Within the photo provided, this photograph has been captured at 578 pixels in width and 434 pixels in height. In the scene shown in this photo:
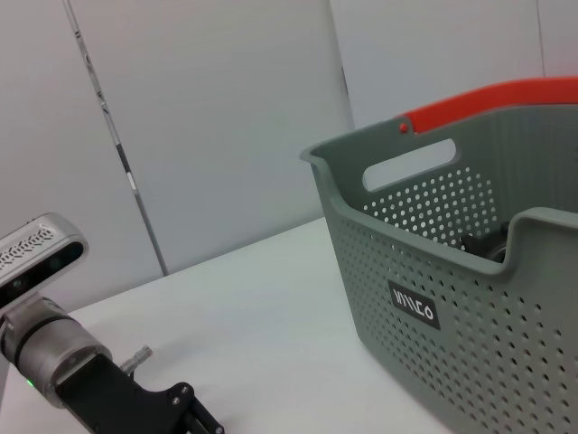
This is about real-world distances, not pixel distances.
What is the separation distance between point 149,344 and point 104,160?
296mm

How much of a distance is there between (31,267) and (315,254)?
0.42 m

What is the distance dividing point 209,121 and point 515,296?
2.121ft

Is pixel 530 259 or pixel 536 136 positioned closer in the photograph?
pixel 530 259

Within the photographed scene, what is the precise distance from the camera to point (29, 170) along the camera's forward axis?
0.78 metres

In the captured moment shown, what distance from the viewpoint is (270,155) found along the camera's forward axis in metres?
0.90

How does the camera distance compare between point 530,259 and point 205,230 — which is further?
point 205,230

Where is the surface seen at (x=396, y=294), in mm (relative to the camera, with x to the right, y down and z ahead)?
(74, 55, 398)

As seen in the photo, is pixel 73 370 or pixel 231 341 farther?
pixel 231 341

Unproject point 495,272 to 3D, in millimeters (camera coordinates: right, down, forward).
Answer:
(101, 27, 276)

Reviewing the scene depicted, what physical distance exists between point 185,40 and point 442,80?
37.4 centimetres

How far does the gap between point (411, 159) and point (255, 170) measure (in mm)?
250

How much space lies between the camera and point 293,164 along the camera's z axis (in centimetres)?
91.2

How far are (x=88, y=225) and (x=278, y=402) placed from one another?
46.8 cm

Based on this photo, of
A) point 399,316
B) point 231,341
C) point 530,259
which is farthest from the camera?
point 231,341

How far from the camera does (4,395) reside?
2.091 ft

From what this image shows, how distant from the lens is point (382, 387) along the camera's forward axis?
476mm

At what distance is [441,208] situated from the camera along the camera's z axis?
57.6 centimetres

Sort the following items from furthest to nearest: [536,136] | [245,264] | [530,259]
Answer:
[245,264]
[536,136]
[530,259]

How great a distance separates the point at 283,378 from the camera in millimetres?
527

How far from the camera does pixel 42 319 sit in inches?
18.44

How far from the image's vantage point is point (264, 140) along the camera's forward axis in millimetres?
884

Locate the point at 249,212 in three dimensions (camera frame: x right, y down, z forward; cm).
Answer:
(-7.4, -0.9, 90.8)
